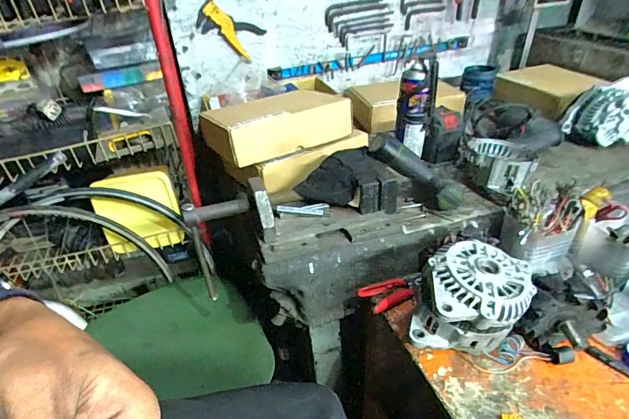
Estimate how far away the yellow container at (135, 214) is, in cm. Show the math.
Edge pixels: (94, 212), (175, 194)
True size ~ 21.1 cm
Size in pixels = sqrt((175 - 94)**2 + (212 - 194)**2) = 83 px
Focal length ~ 400 px
Depth = focal length * true size / size in pixels = 400 * 21.1 / 83 = 101.7 cm
